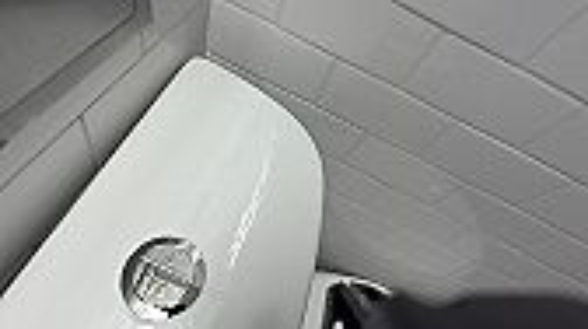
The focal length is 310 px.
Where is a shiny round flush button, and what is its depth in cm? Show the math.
Pixel: (162, 271)
Opposite edges: (124, 280), (201, 280)
Size in pixels = 201 - 124 = 77 px
True size ≈ 5.6 cm
Distance = focal length × true size / size in pixels = 310 × 5.6 / 77 = 22.5 cm
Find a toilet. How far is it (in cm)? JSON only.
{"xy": [180, 250], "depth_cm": 25.6}
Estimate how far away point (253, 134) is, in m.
0.339
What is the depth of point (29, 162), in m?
0.212
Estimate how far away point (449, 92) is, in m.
0.343
